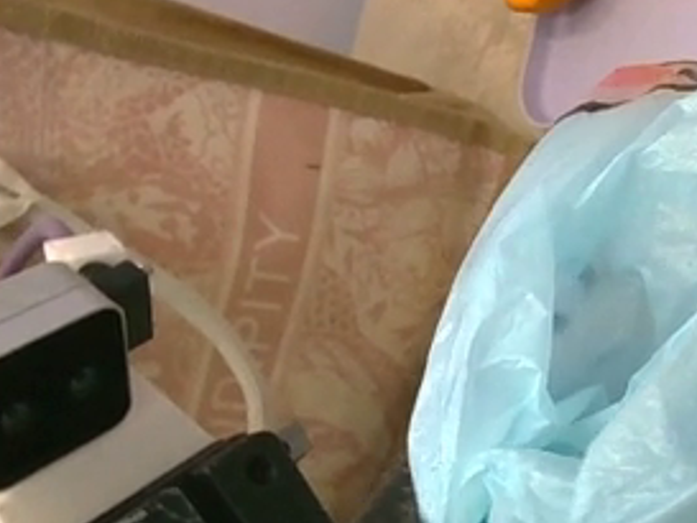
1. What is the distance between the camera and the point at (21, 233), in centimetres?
42.0
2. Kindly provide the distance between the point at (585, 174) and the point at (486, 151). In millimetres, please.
410
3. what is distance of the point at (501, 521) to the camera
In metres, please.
0.096
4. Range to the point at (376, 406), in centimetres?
54.5
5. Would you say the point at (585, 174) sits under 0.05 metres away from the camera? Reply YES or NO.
NO
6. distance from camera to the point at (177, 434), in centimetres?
26.7
